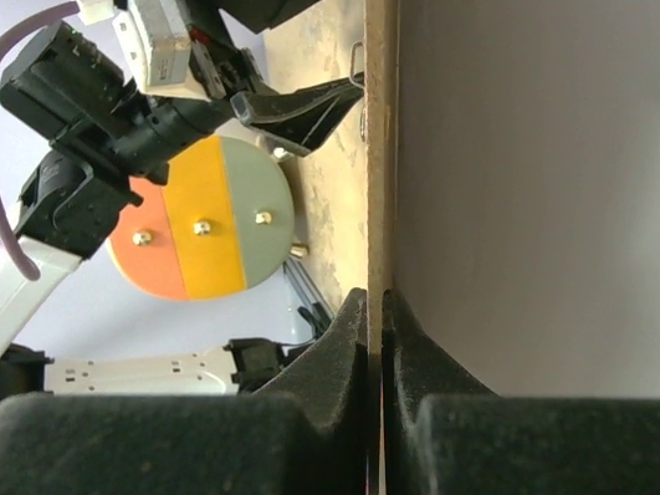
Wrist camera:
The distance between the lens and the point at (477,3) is 11 in.
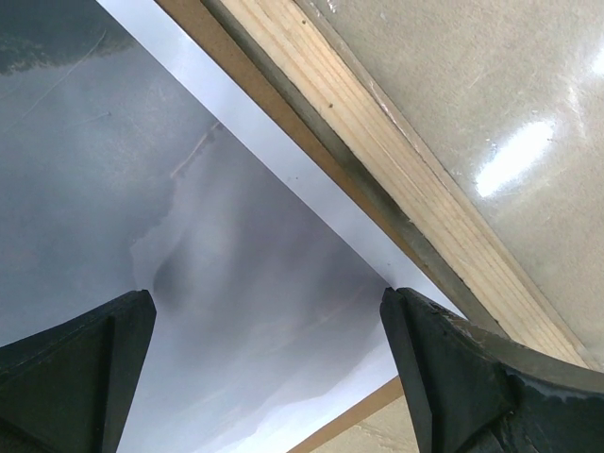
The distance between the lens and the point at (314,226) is 6 in.
